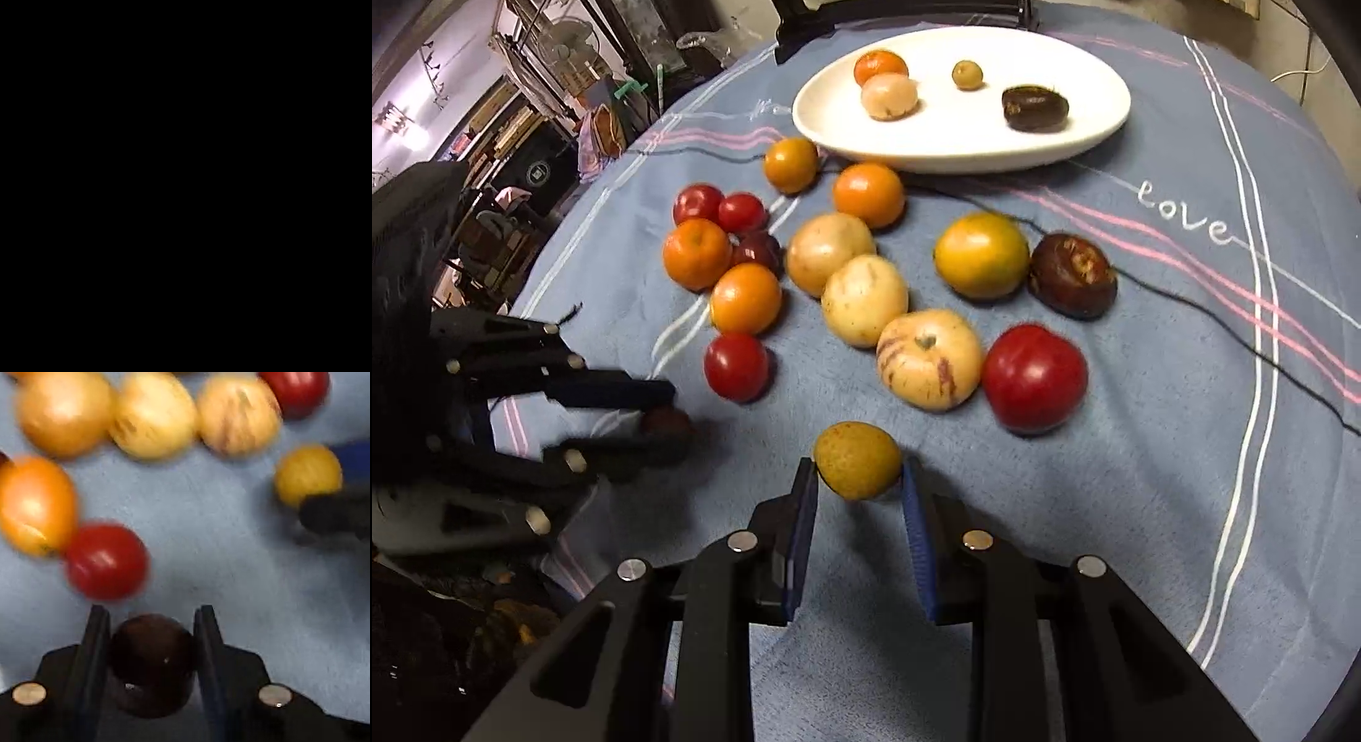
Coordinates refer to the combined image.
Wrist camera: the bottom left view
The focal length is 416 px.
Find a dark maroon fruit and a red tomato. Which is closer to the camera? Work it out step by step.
Dark maroon fruit: pixel (151, 664), depth ≈ 11.1 cm
Red tomato: pixel (107, 560), depth ≈ 14.6 cm
Comparison: 11.1 < 14.6
Closer to the camera: dark maroon fruit
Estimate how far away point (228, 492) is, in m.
0.188
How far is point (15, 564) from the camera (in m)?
0.165
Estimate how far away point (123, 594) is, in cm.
15.1
